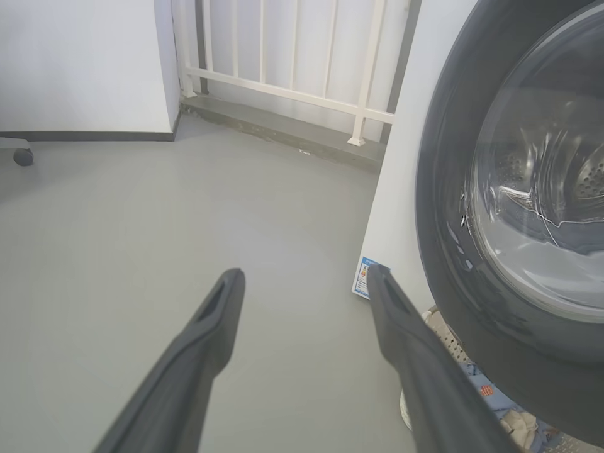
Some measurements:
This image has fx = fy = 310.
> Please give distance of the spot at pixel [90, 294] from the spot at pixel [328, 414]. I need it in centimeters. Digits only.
56.3
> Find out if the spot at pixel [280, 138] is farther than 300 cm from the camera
No
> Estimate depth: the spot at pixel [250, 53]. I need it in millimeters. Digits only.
1380
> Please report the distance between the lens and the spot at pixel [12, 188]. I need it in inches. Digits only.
40.9
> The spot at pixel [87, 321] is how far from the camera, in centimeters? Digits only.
63.9
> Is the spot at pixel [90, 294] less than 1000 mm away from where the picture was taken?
Yes
